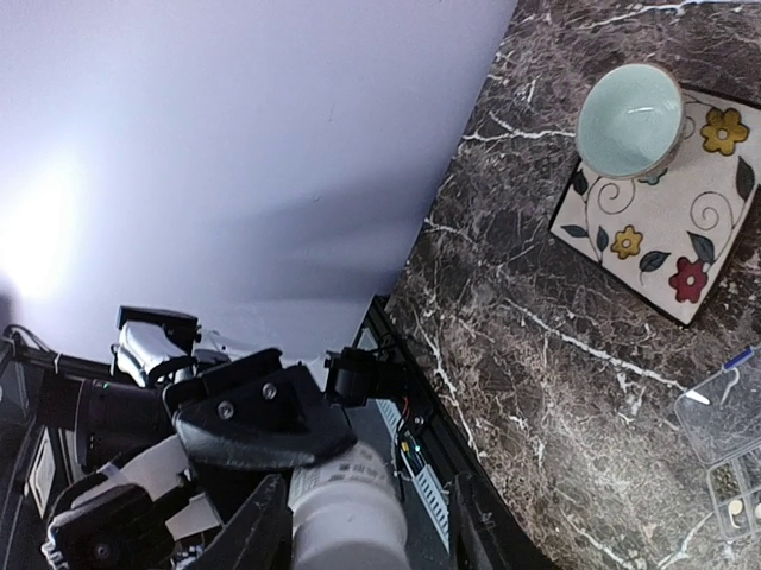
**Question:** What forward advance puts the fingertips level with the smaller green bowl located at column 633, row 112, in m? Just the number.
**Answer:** 0.293

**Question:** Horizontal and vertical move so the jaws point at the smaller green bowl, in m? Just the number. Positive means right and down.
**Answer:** (+0.253, -0.104)

